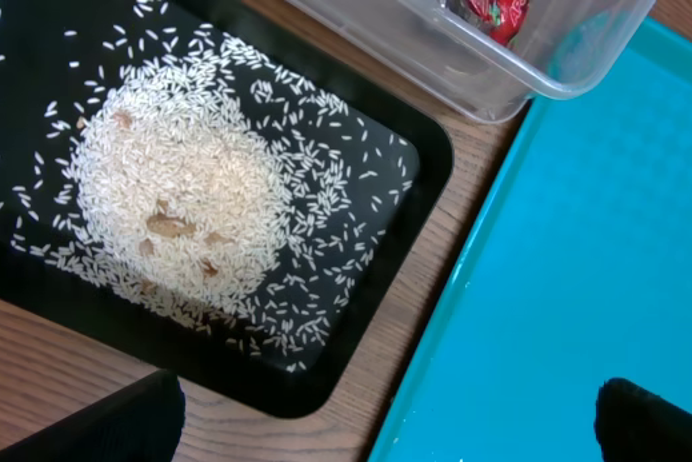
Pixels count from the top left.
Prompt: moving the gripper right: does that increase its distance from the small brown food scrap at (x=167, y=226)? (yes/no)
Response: Yes

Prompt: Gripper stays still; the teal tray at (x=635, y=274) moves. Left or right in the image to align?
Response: Left

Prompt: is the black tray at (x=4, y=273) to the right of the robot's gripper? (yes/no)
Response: No

